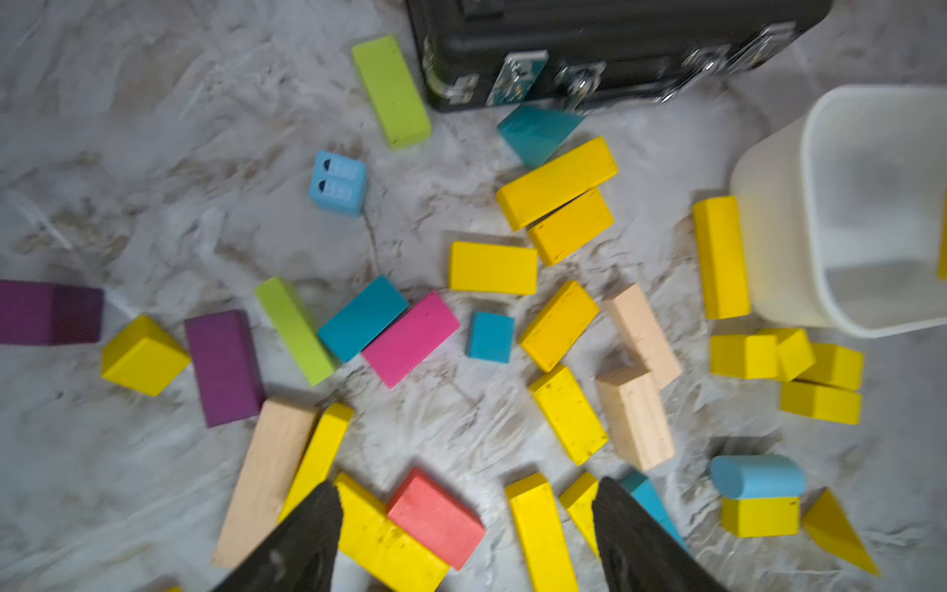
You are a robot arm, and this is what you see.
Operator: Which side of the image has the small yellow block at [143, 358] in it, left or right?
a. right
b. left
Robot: b. left
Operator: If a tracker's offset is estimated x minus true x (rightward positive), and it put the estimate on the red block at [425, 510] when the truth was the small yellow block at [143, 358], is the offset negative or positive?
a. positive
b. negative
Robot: a. positive
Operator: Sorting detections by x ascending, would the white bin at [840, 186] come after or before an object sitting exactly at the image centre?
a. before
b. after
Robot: b. after
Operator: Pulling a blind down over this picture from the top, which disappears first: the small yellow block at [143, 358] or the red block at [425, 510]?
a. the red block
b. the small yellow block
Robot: b. the small yellow block
